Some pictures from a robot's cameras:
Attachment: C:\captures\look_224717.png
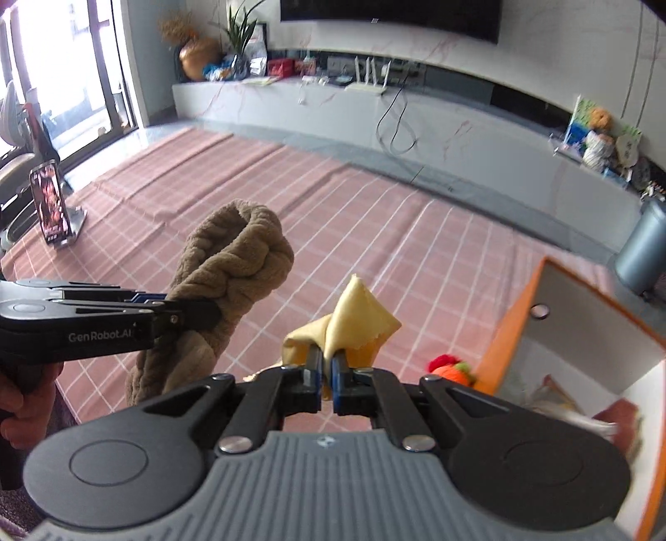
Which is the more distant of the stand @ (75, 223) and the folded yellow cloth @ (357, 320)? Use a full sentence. Comparing how far the stand @ (75, 223) and the folded yellow cloth @ (357, 320) are from the camera, the farther is the stand.
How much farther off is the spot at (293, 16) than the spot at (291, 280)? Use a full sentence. Compared with the spot at (291, 280), the spot at (293, 16) is farther from the lens by 901 millimeters.
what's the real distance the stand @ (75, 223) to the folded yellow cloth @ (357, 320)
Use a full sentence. Taking depth into account, the stand @ (75, 223) and the folded yellow cloth @ (357, 320) are 644 millimeters apart.
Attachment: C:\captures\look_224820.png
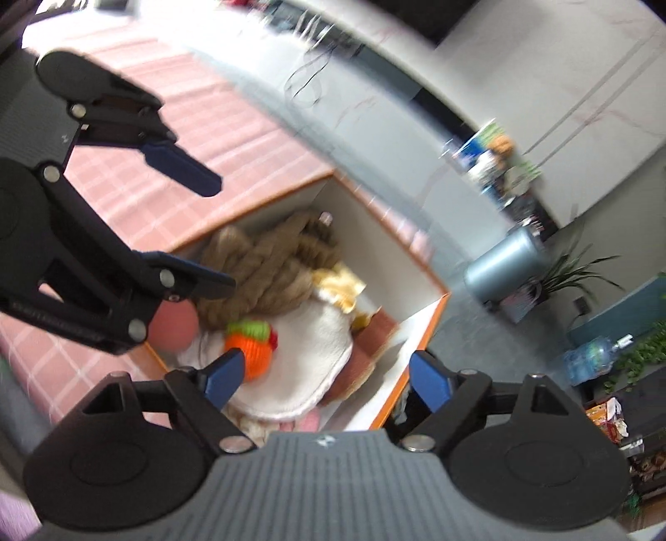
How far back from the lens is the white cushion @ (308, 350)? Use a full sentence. The white cushion @ (308, 350) has a depth from the camera of 279 millimeters.
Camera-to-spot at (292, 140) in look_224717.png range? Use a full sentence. Looking through the camera, the spot at (292, 140) in look_224717.png is about 1632 millimeters away.
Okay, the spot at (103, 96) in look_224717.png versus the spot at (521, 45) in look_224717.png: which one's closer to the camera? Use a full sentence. Comparing the spot at (103, 96) in look_224717.png with the spot at (521, 45) in look_224717.png, the nearer to the camera is the spot at (521, 45) in look_224717.png.
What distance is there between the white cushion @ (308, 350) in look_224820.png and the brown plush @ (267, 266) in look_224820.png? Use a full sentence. Between the white cushion @ (308, 350) in look_224820.png and the brown plush @ (267, 266) in look_224820.png, the distance is 85 millimeters.
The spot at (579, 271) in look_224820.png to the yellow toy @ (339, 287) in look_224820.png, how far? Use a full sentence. The actual distance between the spot at (579, 271) in look_224820.png and the yellow toy @ (339, 287) in look_224820.png is close to 1685 millimeters.
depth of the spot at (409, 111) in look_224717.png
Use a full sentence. The camera sees the spot at (409, 111) in look_224717.png at a depth of 1268 millimeters.
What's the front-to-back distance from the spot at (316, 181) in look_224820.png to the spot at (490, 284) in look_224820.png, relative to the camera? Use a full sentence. The extra depth of the spot at (490, 284) in look_224820.png over the spot at (316, 181) in look_224820.png is 1014 millimeters.
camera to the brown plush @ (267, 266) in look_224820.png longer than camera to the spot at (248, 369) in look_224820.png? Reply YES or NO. YES
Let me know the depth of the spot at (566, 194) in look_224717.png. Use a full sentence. The spot at (566, 194) in look_224717.png sits 1070 millimeters from the camera.
